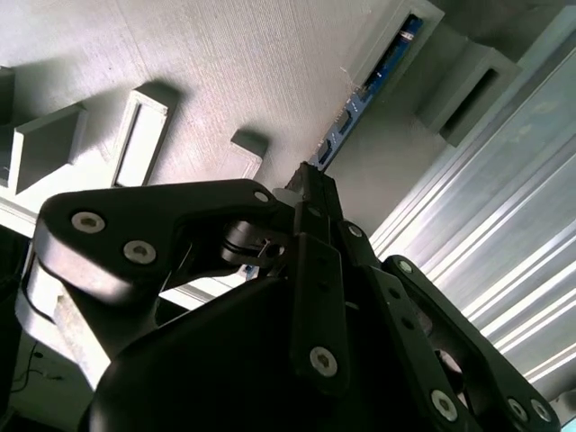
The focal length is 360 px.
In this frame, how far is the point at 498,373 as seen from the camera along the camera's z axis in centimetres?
9.2

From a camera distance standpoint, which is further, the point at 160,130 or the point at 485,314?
the point at 485,314

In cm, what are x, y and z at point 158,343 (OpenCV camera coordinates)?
(-2.2, 2.3, 6.2)

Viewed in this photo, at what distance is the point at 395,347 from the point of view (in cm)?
7.8

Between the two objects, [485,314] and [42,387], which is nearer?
[485,314]

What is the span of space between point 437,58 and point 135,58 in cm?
13.0

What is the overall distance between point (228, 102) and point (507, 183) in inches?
5.70

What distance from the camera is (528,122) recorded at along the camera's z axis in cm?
16.4

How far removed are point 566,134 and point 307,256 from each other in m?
0.153

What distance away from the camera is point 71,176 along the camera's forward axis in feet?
0.637

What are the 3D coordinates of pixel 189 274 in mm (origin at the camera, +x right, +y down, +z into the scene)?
(-29, 18, 105)

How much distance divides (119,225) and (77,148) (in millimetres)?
132

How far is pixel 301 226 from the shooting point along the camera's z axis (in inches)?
4.30

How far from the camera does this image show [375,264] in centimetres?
11.6

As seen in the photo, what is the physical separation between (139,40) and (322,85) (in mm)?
81

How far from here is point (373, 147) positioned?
0.170 m

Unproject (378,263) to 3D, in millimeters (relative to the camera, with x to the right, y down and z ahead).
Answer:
(30, 17, 118)

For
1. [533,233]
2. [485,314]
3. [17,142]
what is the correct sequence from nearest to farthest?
[17,142]
[533,233]
[485,314]

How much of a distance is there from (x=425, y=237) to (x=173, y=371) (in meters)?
0.172

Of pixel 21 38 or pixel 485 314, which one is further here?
pixel 485 314

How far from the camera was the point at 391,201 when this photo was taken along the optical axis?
0.605 feet

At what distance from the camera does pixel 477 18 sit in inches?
5.51

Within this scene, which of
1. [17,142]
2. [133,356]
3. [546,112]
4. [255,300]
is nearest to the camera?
[133,356]
